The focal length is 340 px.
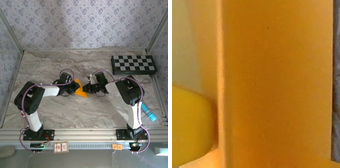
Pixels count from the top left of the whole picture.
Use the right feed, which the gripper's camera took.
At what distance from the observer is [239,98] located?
0.358ft

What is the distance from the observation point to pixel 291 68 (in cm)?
9.6

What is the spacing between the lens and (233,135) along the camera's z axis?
0.351 feet

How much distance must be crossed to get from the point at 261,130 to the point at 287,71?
0.019 meters

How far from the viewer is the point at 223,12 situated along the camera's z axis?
117 mm

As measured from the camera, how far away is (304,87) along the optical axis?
92mm

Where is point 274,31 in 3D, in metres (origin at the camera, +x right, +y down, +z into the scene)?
(0.005, -0.015, 0.101)

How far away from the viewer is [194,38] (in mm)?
143

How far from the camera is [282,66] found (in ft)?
0.321

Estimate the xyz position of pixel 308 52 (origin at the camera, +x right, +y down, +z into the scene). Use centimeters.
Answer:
(1.4, -0.8, 9.2)

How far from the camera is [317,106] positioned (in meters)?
0.088

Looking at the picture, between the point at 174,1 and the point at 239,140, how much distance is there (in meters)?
0.084

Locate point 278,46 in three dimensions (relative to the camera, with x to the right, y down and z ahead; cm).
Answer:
(0.6, -1.1, 9.9)

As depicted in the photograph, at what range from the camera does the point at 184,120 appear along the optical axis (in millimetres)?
85
